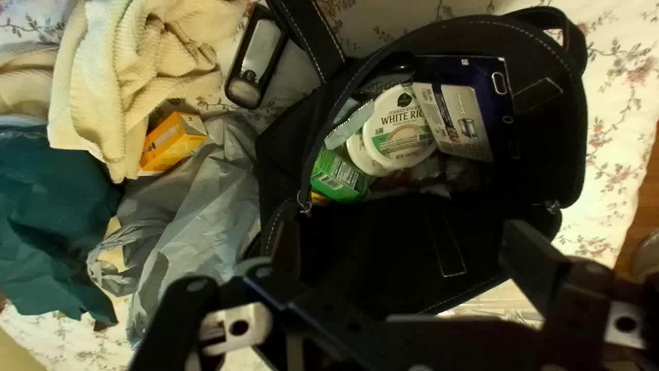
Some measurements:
Measured from the camera, the farther of point x=139, y=140 and point x=415, y=354 is point x=139, y=140.
Point x=253, y=155 and point x=423, y=300 are 35.0 centimetres apart.
From the lens, point x=245, y=217 is about 55.7 centimetres away.
